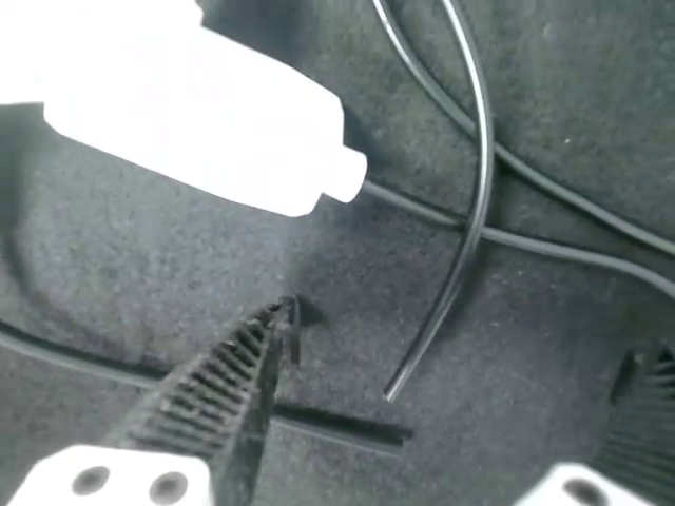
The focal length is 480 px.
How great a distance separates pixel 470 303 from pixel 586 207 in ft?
0.111

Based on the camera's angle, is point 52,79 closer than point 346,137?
Yes

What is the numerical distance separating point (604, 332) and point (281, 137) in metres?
0.093

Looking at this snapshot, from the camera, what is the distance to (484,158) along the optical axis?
10.3 cm

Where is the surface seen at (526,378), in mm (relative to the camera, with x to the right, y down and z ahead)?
(50, 34, 124)

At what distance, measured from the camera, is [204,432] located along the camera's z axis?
0.084 meters

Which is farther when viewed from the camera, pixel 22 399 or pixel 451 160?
pixel 22 399

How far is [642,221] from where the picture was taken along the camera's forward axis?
110 millimetres

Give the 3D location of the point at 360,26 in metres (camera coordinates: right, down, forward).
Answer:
(0.006, -0.046, 0.102)

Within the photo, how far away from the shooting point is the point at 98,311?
12.4 cm

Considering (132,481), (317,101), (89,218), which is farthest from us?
(89,218)

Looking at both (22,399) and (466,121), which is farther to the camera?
(22,399)

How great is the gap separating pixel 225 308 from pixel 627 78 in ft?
0.343

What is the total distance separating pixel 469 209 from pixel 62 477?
91mm

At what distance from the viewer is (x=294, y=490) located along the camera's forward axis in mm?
138

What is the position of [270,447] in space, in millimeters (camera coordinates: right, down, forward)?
(-17, 56, 134)

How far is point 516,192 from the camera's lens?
0.356 feet

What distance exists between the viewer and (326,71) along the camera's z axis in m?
0.105

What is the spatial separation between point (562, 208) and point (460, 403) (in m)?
0.056

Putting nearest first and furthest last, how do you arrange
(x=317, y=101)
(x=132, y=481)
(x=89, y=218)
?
(x=132, y=481) < (x=317, y=101) < (x=89, y=218)

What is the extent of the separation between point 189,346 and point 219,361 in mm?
32

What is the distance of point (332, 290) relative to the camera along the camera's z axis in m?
0.119

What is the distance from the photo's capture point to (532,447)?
13.0 cm
